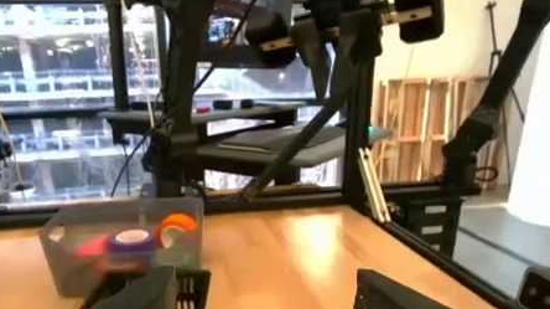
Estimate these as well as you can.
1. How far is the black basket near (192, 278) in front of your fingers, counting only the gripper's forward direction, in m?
Approximately 0.282 m.
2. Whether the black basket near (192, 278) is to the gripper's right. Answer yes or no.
No
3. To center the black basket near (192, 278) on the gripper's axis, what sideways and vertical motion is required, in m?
Left: 0.046 m, then down: 0.154 m.
